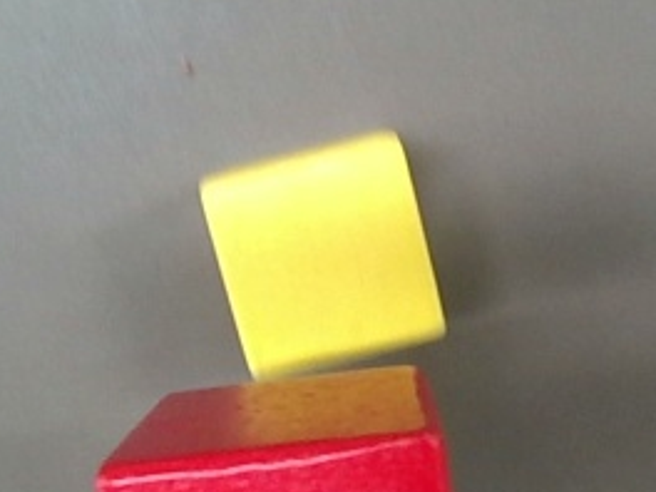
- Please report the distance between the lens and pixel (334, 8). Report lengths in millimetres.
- About 265 mm
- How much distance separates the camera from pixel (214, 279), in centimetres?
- About 27.6 cm
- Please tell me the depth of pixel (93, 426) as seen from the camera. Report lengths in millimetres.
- About 282 mm
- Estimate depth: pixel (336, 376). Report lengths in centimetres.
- About 18.1 cm
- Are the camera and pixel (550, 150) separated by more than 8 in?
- Yep
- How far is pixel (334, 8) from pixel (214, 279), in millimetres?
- About 81 mm
